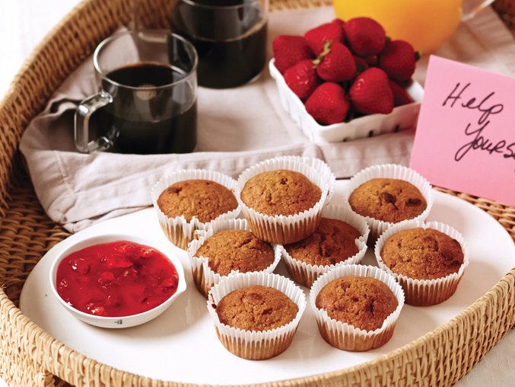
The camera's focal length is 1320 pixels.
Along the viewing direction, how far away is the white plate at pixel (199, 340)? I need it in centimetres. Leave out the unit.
90.5
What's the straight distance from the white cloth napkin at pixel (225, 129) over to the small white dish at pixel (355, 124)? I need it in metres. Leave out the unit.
0.121
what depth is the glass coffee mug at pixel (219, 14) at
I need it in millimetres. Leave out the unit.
1116
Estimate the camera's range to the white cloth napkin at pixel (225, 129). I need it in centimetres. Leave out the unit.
111.8
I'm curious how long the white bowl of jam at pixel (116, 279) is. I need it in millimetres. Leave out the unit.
94
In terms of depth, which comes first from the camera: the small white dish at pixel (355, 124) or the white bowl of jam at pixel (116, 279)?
white bowl of jam
